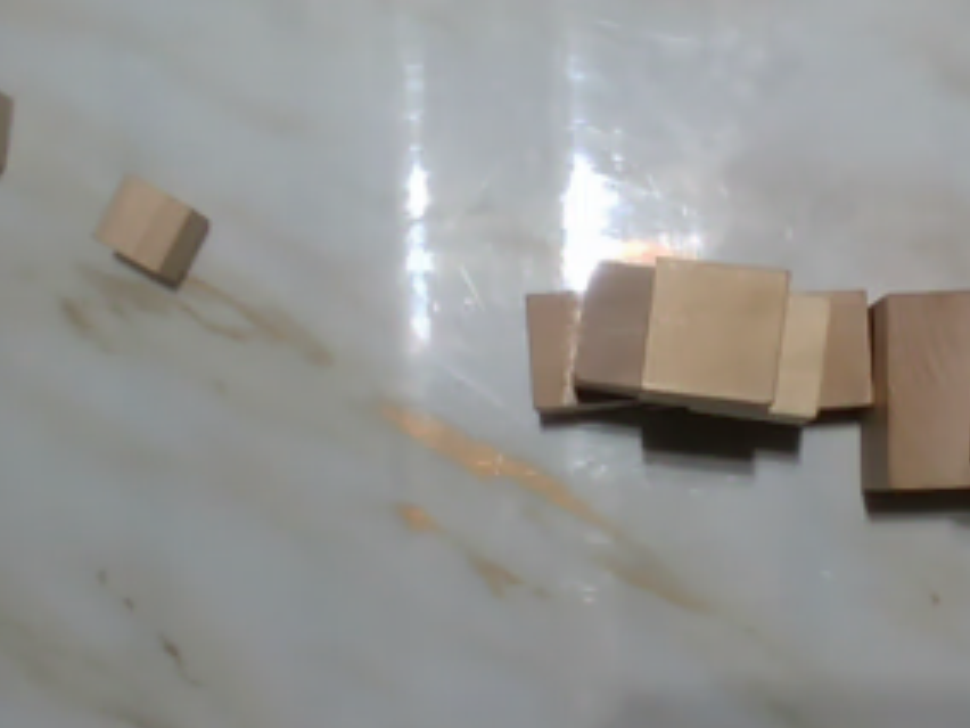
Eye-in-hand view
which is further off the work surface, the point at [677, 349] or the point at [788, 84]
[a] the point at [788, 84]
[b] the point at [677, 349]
b
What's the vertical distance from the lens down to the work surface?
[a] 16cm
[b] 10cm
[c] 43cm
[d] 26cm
c
